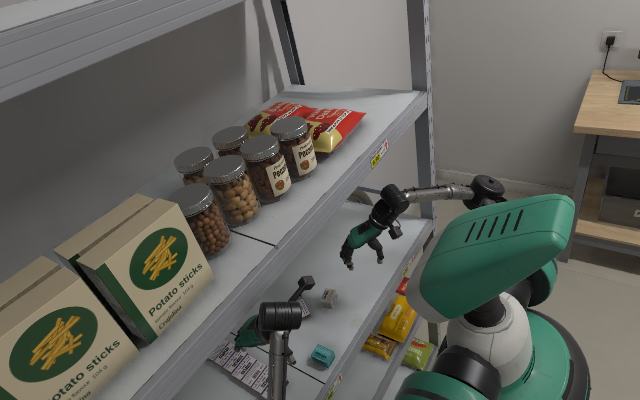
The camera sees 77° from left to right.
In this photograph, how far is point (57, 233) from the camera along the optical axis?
3.170 feet

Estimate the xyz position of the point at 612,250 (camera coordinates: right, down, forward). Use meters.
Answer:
(1.537, 0.265, 2.103)

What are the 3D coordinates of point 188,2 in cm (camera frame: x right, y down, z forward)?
(-16.3, -24.5, 49.7)

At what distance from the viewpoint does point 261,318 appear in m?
0.690

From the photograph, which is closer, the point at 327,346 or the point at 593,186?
the point at 327,346

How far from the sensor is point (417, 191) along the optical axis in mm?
1064

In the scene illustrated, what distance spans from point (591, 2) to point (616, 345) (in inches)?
66.18

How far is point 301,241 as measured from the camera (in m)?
0.804

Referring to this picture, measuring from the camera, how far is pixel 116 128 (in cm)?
103.3

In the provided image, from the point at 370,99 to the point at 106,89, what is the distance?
0.719 metres

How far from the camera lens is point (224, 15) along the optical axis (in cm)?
123.7

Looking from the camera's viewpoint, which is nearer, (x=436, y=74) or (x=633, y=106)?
(x=633, y=106)

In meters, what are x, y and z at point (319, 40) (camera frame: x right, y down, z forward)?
(-0.002, -0.655, 1.644)

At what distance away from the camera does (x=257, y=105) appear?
4.687 ft

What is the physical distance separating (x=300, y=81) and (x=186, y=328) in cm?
106.3

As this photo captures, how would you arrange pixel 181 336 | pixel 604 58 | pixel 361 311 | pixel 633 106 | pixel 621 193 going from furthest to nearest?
pixel 621 193
pixel 604 58
pixel 633 106
pixel 361 311
pixel 181 336

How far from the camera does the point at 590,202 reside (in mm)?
2297

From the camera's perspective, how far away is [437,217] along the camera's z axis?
2.819 meters

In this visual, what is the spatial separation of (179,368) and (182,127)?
0.779 meters

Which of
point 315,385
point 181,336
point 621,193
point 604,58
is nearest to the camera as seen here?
point 181,336

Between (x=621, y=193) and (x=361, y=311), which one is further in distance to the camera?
(x=621, y=193)

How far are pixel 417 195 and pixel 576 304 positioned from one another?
5.192ft

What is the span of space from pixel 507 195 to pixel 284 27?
2.178 metres
